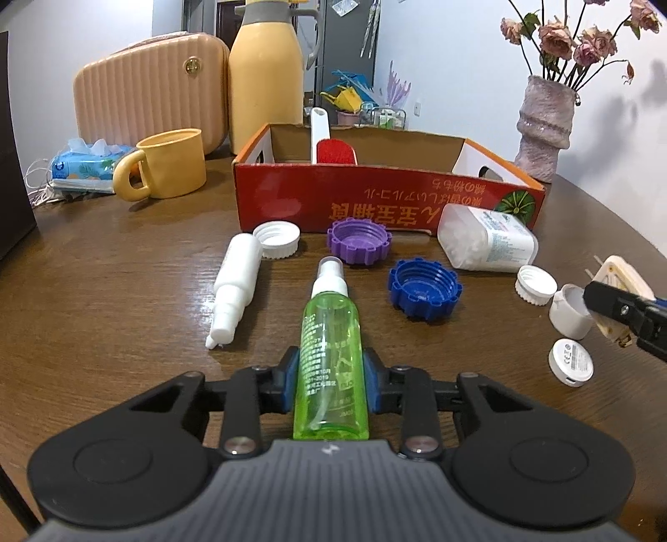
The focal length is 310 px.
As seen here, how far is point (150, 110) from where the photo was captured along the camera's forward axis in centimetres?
41.8

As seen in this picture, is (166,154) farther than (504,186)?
Yes

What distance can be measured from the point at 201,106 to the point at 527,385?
0.574m

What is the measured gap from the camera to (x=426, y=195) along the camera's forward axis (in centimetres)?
27.6

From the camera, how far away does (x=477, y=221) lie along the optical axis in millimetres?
251

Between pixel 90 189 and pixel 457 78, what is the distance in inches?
61.44

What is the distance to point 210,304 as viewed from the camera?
217 mm

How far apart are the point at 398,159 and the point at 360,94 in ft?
7.452

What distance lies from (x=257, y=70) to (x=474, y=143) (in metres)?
0.374

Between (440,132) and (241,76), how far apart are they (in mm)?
1363

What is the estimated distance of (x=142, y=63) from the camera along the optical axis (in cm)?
36.0

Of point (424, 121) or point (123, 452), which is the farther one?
point (424, 121)

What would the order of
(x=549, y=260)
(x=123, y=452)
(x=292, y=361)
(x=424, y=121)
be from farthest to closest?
(x=424, y=121), (x=549, y=260), (x=292, y=361), (x=123, y=452)

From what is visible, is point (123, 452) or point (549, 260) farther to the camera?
point (549, 260)

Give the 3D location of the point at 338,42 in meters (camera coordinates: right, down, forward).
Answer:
(0.057, -2.235, 2.338)

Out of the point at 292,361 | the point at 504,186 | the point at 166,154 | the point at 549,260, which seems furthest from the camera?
the point at 166,154

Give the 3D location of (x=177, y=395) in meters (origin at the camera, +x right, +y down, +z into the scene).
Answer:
(-0.048, 0.036, 0.084)

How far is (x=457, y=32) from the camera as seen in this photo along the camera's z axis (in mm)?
1102

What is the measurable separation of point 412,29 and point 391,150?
1925mm

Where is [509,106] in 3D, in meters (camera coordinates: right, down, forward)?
(0.671, -0.653, 0.907)

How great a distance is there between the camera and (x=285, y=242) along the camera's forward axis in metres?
0.259

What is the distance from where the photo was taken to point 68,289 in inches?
8.48

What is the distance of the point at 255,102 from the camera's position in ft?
1.498
